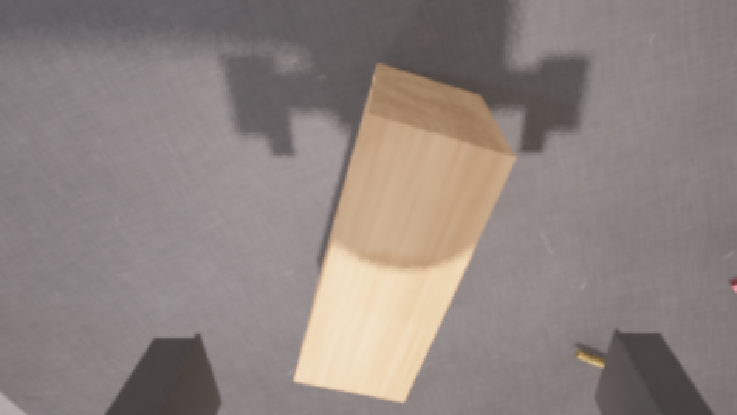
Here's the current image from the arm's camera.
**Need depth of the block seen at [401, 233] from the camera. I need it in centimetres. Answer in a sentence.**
Its depth is about 14.3 centimeters.

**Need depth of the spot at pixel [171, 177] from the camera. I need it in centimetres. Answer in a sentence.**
Its depth is about 21.4 centimeters.

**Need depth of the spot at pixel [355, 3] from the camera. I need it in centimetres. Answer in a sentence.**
Its depth is about 17.4 centimeters.

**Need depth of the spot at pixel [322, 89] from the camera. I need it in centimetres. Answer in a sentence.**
Its depth is about 19.0 centimeters.

